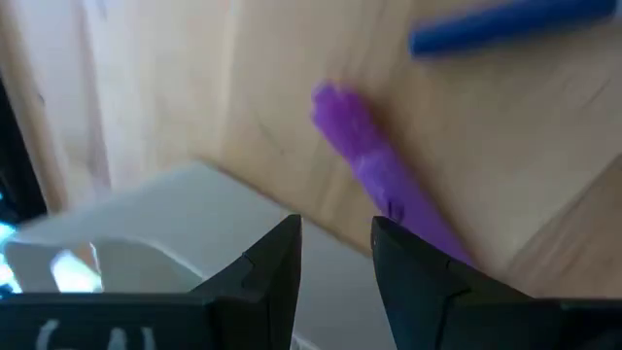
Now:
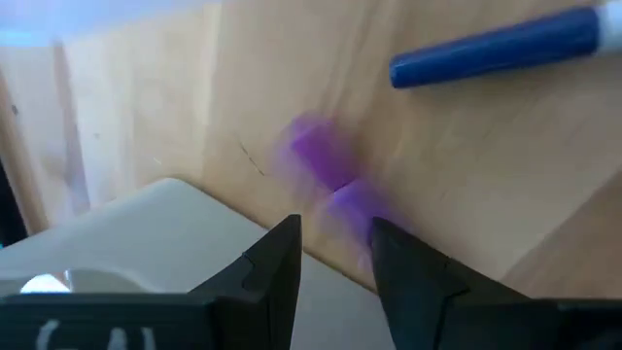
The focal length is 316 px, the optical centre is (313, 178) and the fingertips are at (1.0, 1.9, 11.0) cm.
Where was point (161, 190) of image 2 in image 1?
[181, 172]
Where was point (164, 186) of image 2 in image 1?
[184, 168]
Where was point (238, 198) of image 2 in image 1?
[257, 178]
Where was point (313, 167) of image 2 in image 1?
[334, 140]
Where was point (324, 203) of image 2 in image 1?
[344, 177]
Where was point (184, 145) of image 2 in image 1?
[204, 127]
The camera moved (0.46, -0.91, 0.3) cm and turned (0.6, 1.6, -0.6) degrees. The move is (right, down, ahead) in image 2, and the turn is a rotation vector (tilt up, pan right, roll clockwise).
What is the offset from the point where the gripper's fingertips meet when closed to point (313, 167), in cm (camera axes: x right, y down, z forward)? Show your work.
Same point in image 1: (334, 140)
Lens distortion: small
Without the rotation = (334, 140) rotated by (-0.6, -1.6, 0.6) degrees = (326, 144)
Disparity in y = 144 - 167 = -23 px
Pixels from centre = 144 - 178 = -34 px
Depth = (focal length × move down - pixels from centre × move ahead) / disparity = (316 × (-0.91) - (-34) × 0.3) / (-23) = (-287.56 - (-10.2)) / (-23) = -277.36 / (-23) = 12.1 cm
Right of the camera = (x - centre x) × depth / focal length = (313 - 313) × 12.1 / 316 = 0.0 cm
Down from the camera = (y - centre y) × depth / focal length = (167 - 178) × 12.1 / 316 = -0.4 cm
Offset = (right, down, depth) - fingertips = (0.0, -0.4, 12.1) - (1.0, 1.9, 11.0) = (-1.0, -2.3, 1.1) cm
Is that point where the fingertips would close? no
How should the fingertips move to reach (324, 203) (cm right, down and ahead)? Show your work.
Same point in image 1: (344, 177)
Lens distortion: small
Without the rotation = (344, 177) rotated by (-0.6, -1.6, 0.6) degrees = (335, 181)
Disparity in y = 181 - 203 = -22 px
Pixels from centre = 181 - 178 = 3 px
Depth = (focal length × move down - pixels from centre × move ahead) / disparity = (316 × (-0.91) - 3 × 0.3) / (-22) = (-287.56 - 0.9) / (-22) = -288.46 / (-22) = 13.1 cm
Right of the camera = (x - centre x) × depth / focal length = (324 - 313) × 13.1 / 316 = 0.5 cm
Down from the camera = (y - centre y) × depth / focal length = (203 - 178) × 13.1 / 316 = 1.0 cm
Offset = (right, down, depth) - fingertips = (0.5, 1.0, 13.1) - (1.0, 1.9, 11.0) = (-0.5, -0.9, 2.1) cm
Is that point where the fingertips would close? no
